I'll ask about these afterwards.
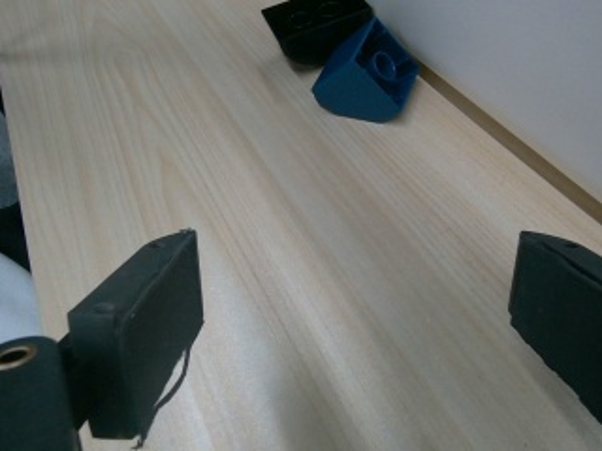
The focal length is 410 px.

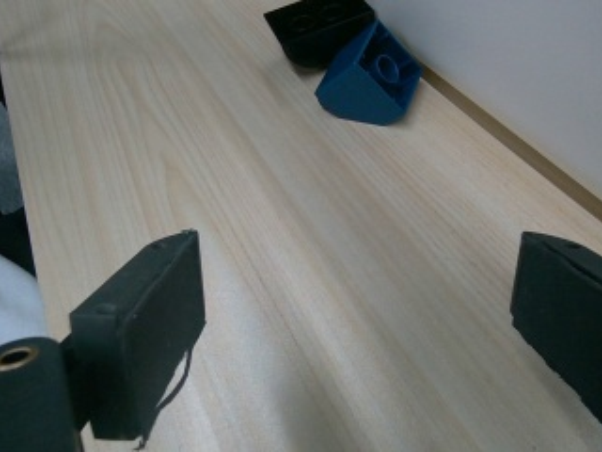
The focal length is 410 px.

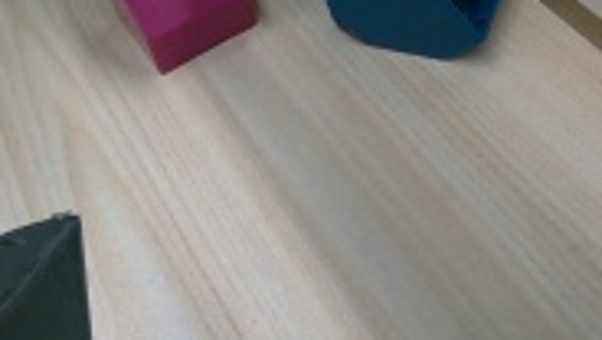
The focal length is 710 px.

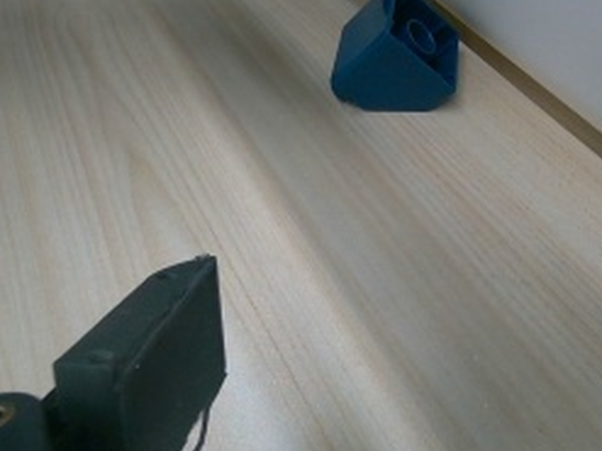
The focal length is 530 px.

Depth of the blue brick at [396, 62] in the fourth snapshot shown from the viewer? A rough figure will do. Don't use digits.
one hundred seventy-three millimetres

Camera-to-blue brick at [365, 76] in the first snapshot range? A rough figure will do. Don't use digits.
one hundred sixty-six millimetres

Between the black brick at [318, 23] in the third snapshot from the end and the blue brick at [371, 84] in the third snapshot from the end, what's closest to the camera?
the blue brick

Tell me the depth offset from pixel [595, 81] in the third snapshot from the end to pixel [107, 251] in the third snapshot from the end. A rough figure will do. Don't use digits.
fifty-nine millimetres

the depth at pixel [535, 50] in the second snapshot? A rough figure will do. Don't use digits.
one hundred twenty-eight millimetres

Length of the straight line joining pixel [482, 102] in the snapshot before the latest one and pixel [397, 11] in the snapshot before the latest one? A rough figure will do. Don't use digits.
thirty-one millimetres

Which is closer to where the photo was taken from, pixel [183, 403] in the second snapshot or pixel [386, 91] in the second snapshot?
pixel [183, 403] in the second snapshot

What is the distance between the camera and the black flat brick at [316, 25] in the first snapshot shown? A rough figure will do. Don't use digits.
one hundred ninety-five millimetres

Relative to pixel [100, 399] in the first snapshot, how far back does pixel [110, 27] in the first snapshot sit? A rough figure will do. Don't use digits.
two hundred five millimetres

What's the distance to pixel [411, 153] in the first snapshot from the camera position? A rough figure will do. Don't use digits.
one hundred seventy-two millimetres

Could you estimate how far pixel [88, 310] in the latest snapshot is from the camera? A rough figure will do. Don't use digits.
one hundred sixty-four millimetres

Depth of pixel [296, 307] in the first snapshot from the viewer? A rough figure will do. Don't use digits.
one hundred forty-four millimetres

